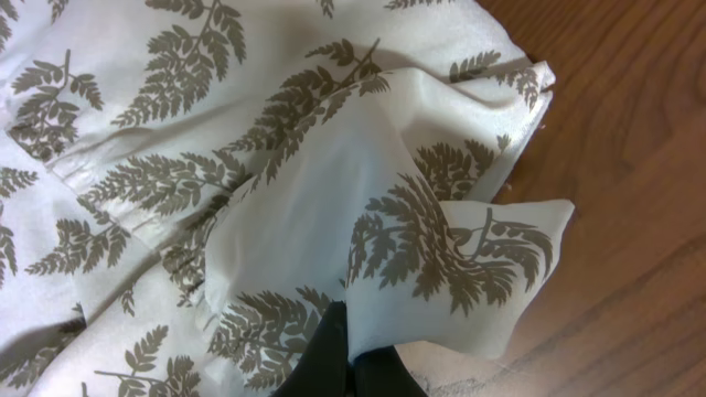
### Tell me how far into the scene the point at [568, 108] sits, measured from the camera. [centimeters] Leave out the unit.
19.0

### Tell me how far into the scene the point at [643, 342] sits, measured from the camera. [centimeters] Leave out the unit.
19.2

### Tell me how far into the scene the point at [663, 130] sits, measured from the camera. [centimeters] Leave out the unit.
18.7

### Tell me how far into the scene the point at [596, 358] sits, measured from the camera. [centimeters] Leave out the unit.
19.4

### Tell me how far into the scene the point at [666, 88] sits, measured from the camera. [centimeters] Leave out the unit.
18.6

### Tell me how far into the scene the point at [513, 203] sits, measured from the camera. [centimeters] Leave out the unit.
18.6

